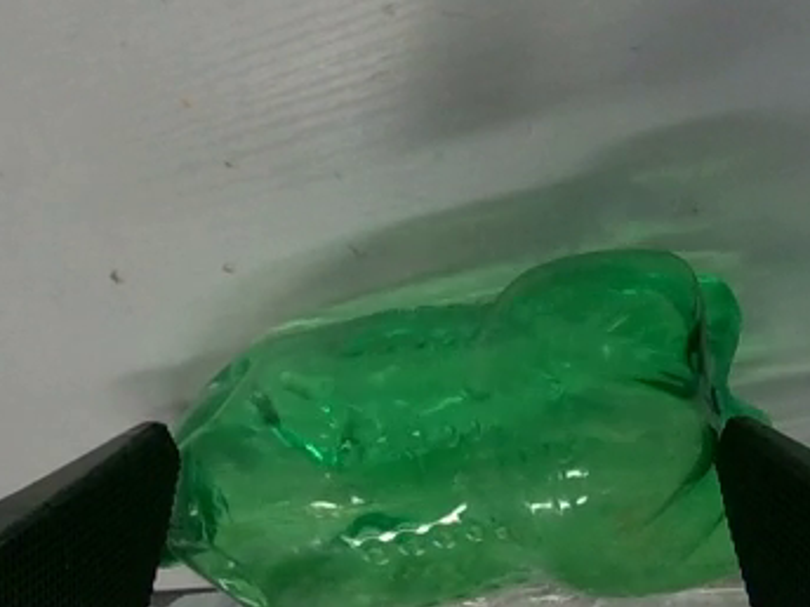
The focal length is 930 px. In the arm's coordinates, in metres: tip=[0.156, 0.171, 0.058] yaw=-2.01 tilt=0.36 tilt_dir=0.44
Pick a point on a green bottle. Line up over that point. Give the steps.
Green bottle: pixel (403, 459)
Where the gripper would land: (463, 386)
Gap right in the image ~ -0.007 m
Gap up in the image ~ -0.010 m
Image right, in the arm's axes = (cos(yaw), sin(yaw)) = (cos(-2.01), sin(-2.01)) = (-0.425, -0.905)
Image up, in the arm's axes = (-sin(yaw), cos(yaw)) = (0.905, -0.425)
Move = gap right * image right + gap up * image up = -0.007 * (-0.425, -0.905) + (-0.010) * (0.905, -0.425) = (-0.006, 0.011) m
Target = tip + move = (0.156, 0.171) + (-0.006, 0.011) = (0.150, 0.182) m
Length of the move = sqrt((-0.006)**2 + 0.011**2) = 0.013 m
Already lined up (within 0.02 m)? 0.013 < 0.02, so yes
